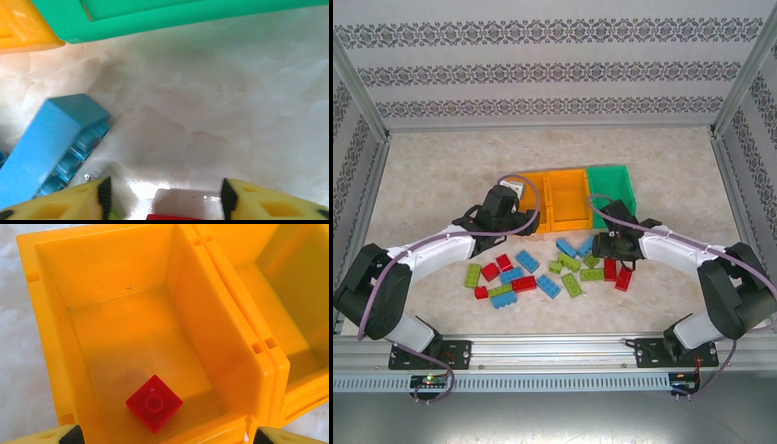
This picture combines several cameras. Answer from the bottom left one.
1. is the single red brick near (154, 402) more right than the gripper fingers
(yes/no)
No
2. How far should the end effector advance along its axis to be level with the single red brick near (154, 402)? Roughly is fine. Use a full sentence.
The approach depth from the fingertips to the single red brick near (154, 402) is about 7 cm.
